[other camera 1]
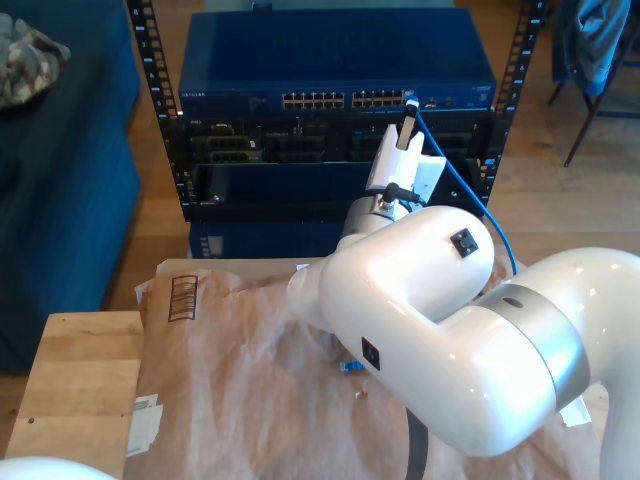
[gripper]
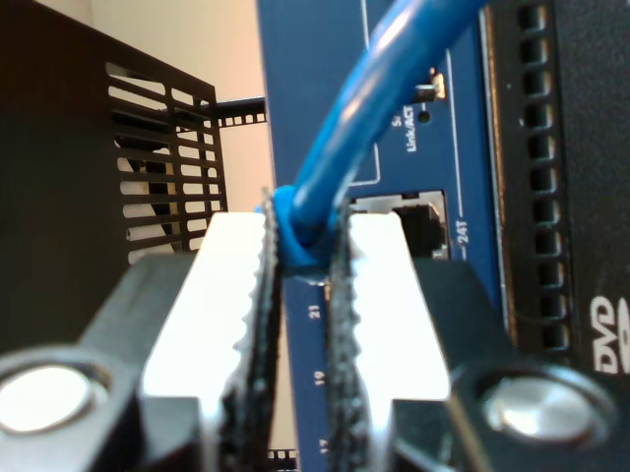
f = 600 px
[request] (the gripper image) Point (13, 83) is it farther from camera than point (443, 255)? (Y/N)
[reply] Y
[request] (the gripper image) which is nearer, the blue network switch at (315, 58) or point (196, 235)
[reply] the blue network switch at (315, 58)
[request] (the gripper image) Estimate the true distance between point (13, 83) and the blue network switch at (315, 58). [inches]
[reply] 8.8 inches
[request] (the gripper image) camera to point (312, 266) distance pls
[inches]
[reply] 4.3 inches
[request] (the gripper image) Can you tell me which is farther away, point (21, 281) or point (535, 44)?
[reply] point (21, 281)
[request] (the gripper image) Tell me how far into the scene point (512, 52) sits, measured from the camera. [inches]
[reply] 4.2 inches
